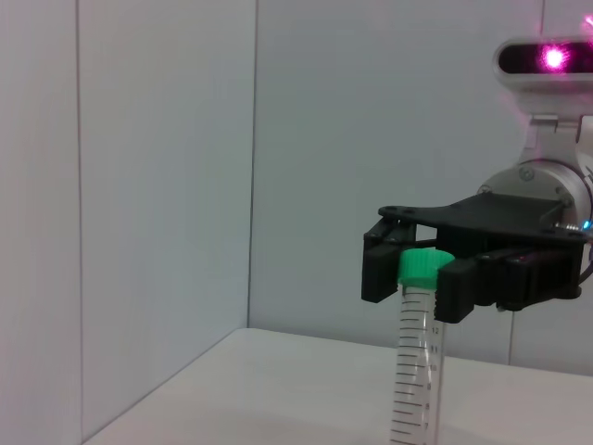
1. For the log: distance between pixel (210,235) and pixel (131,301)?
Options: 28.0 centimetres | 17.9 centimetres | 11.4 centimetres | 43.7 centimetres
17.9 centimetres
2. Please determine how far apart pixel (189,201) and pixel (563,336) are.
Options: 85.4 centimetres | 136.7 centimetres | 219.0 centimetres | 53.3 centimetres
53.3 centimetres
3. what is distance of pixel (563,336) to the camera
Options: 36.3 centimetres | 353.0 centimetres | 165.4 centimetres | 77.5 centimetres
77.5 centimetres
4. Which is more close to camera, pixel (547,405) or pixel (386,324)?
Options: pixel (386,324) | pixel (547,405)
pixel (547,405)
